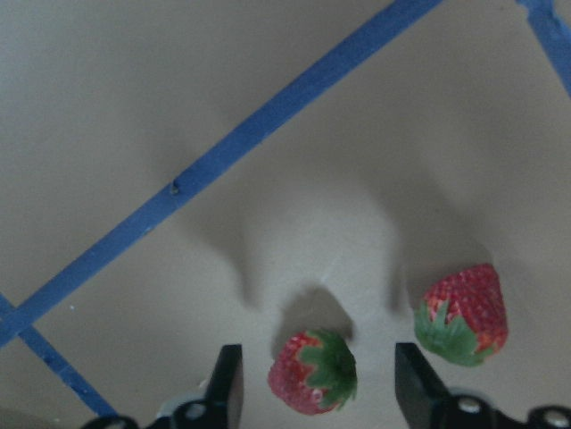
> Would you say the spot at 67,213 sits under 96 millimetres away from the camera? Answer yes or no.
No.
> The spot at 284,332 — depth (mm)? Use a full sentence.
From where the picture was taken, the spot at 284,332 is about 176 millimetres away.
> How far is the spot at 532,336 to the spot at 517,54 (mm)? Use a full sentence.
The segment joining the spot at 532,336 and the spot at 517,54 has a length of 109 millimetres.
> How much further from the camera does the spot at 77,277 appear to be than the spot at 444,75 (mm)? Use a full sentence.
Compared with the spot at 444,75, the spot at 77,277 is farther from the lens by 34 millimetres.
